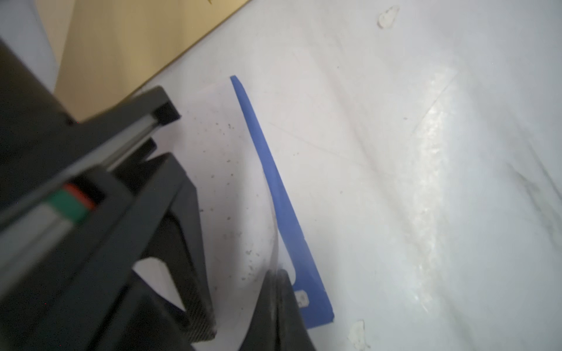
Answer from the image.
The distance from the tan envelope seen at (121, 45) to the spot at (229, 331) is 16.8 centimeters.
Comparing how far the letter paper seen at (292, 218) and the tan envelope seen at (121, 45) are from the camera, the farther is the tan envelope.
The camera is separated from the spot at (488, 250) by 8.2 centimeters.
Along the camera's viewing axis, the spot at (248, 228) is 10.2 centimeters out.
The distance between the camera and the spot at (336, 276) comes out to 9.4 centimeters.
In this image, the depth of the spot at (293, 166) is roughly 9.9 centimeters.
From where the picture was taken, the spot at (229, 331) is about 10.3 centimeters away.
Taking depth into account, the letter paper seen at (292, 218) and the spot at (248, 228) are 2.3 centimeters apart.
